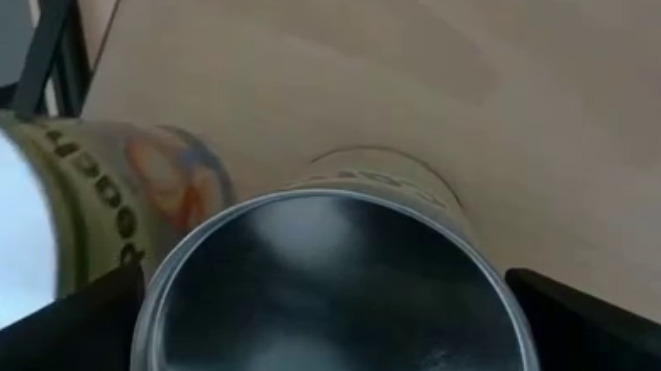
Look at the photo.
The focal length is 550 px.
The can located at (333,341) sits 1.7 cm from the gripper's fingertips.
